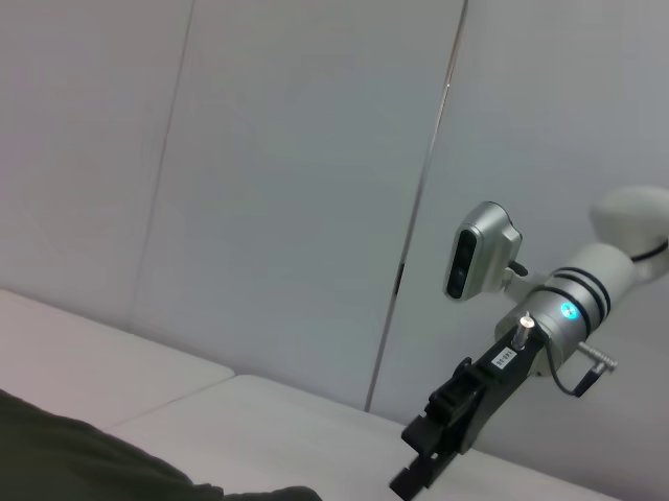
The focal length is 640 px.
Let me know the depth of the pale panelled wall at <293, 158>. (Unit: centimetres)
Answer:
82.4 cm
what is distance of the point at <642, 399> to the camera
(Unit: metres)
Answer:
0.704 m
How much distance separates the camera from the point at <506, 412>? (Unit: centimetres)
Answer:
75.2 cm
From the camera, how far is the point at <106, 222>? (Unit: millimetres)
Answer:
913 mm
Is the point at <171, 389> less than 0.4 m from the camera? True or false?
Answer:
false
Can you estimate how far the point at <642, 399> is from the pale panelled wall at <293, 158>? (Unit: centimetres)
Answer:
49.6 cm
